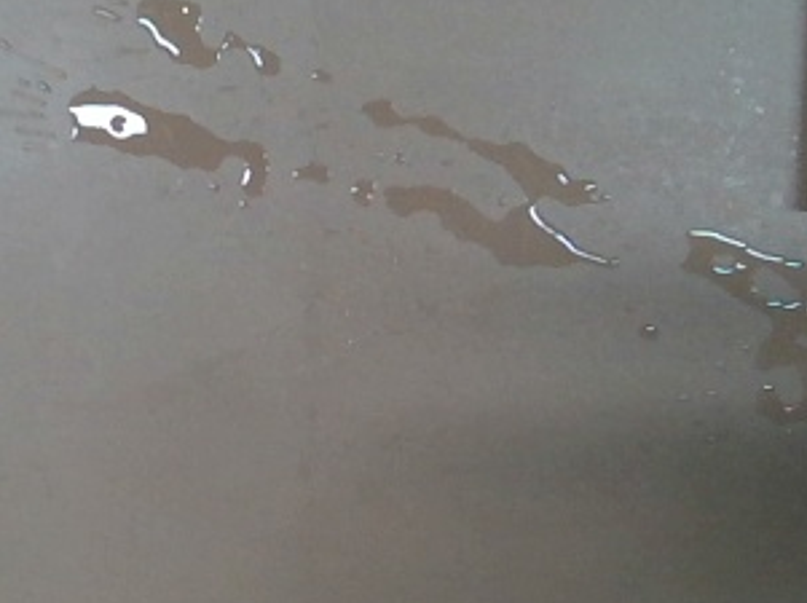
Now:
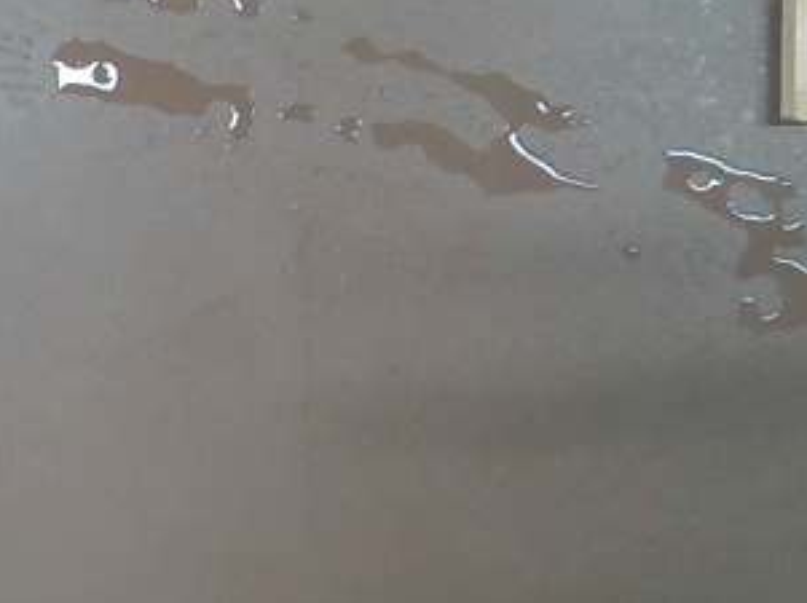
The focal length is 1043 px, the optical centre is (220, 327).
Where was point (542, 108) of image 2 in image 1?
[563, 180]
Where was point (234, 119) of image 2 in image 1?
[247, 175]
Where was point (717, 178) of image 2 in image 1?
[741, 261]
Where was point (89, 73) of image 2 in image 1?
[106, 122]
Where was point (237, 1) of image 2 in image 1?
[257, 58]
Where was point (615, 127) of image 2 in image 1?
[637, 204]
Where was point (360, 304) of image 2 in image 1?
[366, 369]
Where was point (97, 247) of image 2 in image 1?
[103, 296]
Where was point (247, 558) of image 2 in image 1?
out of view
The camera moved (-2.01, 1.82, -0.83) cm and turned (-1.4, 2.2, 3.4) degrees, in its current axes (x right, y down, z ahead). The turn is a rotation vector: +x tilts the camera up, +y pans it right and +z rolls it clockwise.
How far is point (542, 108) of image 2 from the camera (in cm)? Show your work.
In image 1: (563, 180)
Lens distortion: small
With the camera's turn undone = (563, 180) rotated by (1.4, -2.2, -3.4) degrees = (510, 137)
Parallax in x = 510 - 542 = -32 px
Pixels from centre = 510 - 220 = 290 px
Depth = (focal length * move right - pixels from centre * move ahead) / parallax = (1043 * (-2.01) - 290 * (-0.83)) / (-32) = (-2096.43 - (-240.7)) / (-32) = -1855.73 / (-32) = 58.0 cm
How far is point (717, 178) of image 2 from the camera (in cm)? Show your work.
In image 1: (741, 261)
Lens distortion: small
With the camera's turn undone = (741, 261) rotated by (1.4, -2.2, -3.4) degrees = (688, 208)
Parallax in y = 208 - 178 = 30 px
Pixels from centre = 208 - 327 = -119 px
Depth = (focal length * move down - pixels from centre * move ahead) / parallax = (1043 * 1.82 - (-119) * (-0.83)) / 30 = (1898.26 - 98.77) / 30 = 1799.49 / 30 = 60.0 cm
